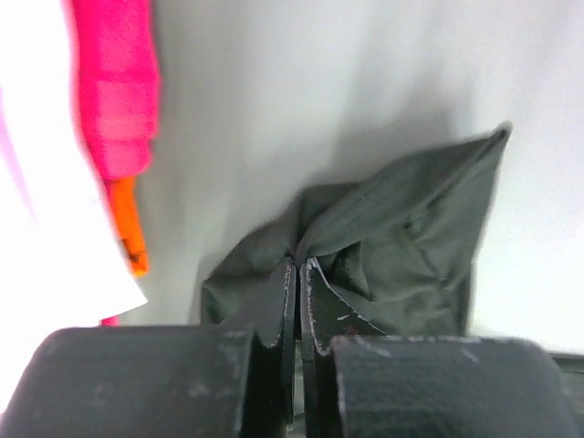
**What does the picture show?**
A gripper is over a crumpled dark cloth on a pale surface, with pink-red, orange and white items along the left side.

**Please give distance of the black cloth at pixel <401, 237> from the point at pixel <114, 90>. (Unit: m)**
0.139m.

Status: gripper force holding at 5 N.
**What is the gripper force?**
5 N

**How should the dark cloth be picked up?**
Pinch a raised fold firmly between the fingers and lift it slowly.

